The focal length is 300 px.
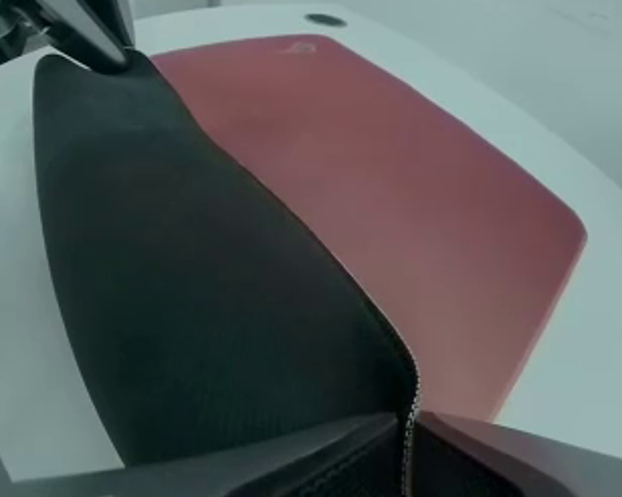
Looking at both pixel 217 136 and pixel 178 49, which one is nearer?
pixel 217 136

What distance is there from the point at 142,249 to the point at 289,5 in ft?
1.648

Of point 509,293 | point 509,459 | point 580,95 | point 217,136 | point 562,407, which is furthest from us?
point 580,95

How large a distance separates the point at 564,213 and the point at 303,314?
0.229 m

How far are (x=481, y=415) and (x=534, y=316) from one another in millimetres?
71

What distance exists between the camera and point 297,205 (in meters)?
0.174

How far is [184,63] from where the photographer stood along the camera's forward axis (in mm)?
275

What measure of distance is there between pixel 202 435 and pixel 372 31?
0.528 meters

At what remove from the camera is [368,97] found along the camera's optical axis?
0.263 metres

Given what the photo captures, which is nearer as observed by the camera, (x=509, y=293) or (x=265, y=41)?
(x=509, y=293)

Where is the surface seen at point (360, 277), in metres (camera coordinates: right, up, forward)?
(0.024, -0.014, 0.148)

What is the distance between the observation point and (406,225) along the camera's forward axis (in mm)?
172

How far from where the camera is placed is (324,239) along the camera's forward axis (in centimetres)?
16.1

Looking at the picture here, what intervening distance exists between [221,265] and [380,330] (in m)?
0.084

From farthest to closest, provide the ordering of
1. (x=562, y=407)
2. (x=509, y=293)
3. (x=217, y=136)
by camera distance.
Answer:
(x=217, y=136)
(x=509, y=293)
(x=562, y=407)

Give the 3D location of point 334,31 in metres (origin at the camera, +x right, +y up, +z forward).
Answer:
(0.015, 0.307, 0.391)

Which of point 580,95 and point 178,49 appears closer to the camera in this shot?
point 178,49

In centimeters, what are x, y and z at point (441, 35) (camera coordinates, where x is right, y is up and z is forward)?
(21.8, 41.5, 48.0)

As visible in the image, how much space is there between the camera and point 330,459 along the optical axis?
7.5 cm

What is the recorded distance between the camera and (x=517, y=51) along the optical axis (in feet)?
1.274

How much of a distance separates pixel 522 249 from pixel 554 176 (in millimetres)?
145

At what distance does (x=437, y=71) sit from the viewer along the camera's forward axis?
1.153 feet

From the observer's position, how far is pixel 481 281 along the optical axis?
0.150 m
